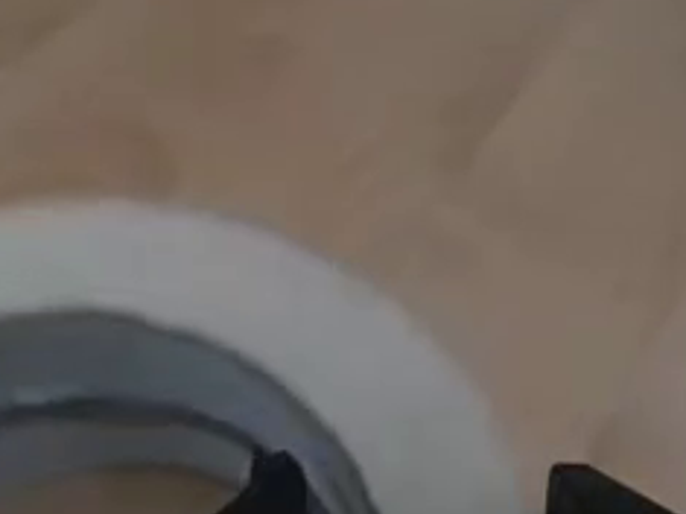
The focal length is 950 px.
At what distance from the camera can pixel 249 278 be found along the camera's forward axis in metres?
0.119

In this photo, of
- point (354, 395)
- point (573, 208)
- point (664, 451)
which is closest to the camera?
point (354, 395)

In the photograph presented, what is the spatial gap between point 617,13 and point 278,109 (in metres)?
0.070

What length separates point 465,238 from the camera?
0.535 feet

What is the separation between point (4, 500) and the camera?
13.8 centimetres

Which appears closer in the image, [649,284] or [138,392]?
[138,392]

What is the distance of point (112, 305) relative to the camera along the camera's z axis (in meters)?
0.118

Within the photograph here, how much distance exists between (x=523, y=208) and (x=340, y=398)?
0.069 metres

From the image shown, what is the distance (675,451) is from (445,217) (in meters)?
0.055

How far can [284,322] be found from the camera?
4.56 inches

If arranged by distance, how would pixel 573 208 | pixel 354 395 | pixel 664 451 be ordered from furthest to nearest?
pixel 573 208
pixel 664 451
pixel 354 395

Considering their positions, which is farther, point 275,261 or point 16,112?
point 16,112

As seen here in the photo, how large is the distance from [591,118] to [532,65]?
0.65 inches

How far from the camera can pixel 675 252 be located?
6.31 inches

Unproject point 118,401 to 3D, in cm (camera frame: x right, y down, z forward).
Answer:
(-3.2, 2.0, 13.2)

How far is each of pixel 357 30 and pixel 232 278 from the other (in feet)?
0.287

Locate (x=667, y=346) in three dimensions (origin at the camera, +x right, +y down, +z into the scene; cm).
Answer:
(5.2, 1.4, 15.1)

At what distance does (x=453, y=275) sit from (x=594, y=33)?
0.063 metres

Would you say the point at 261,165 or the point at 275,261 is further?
the point at 261,165

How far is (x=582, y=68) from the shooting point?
7.24 inches

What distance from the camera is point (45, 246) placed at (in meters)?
0.123

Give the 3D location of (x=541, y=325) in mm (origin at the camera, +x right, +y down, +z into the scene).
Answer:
(32, 11, 153)

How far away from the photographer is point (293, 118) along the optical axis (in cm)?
17.9
